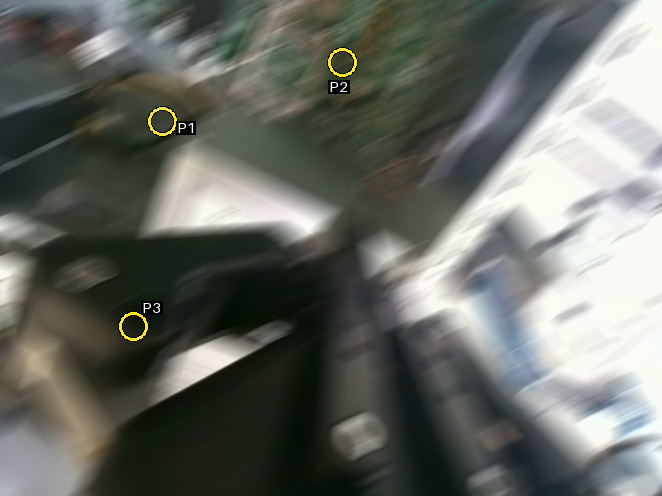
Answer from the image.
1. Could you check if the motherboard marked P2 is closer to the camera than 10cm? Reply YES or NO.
NO
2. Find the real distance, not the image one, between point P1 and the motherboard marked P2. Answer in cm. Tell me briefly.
The distance is about 15.9cm.
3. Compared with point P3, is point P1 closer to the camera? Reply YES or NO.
NO
